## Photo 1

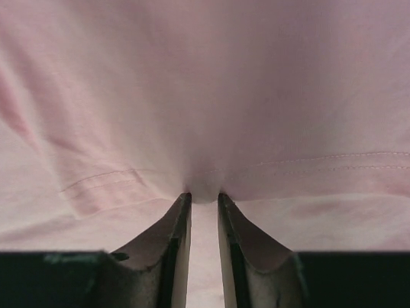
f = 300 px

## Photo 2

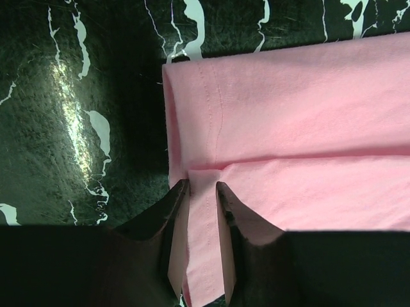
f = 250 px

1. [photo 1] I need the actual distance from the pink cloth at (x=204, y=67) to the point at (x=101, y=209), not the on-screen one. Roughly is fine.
My estimate is 4 inches.
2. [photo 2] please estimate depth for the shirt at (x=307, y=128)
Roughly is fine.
Looks like 7 inches.
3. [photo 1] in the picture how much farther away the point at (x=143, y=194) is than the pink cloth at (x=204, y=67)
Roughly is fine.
Around 2 inches deeper.
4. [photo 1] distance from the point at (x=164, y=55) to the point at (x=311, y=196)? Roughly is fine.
The distance is about 4 inches.
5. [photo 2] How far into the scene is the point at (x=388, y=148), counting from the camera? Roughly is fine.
Close to 8 inches.
